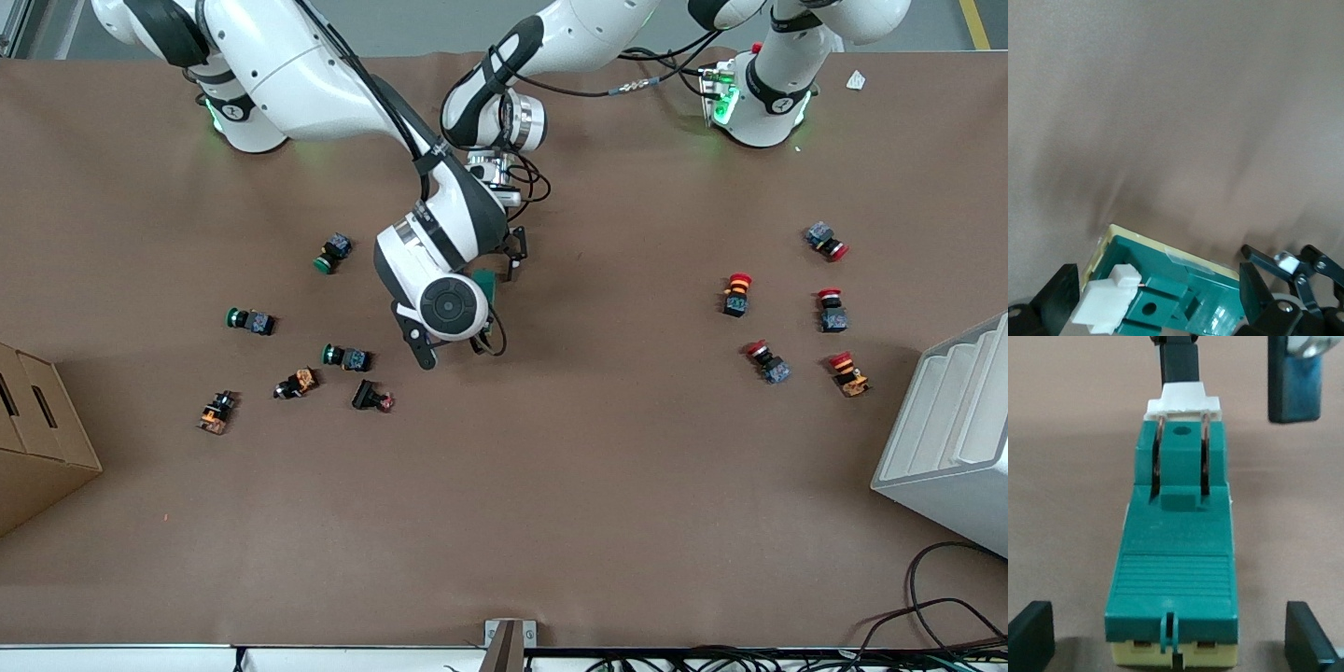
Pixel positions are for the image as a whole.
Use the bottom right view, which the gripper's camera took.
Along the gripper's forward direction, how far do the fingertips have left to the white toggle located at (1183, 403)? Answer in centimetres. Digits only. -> 4.8
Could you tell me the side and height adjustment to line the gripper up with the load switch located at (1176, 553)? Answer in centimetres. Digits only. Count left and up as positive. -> -0.4, 3.6
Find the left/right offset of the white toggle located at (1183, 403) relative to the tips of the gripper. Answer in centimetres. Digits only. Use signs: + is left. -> -0.5
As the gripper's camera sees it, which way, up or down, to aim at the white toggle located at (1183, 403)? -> up
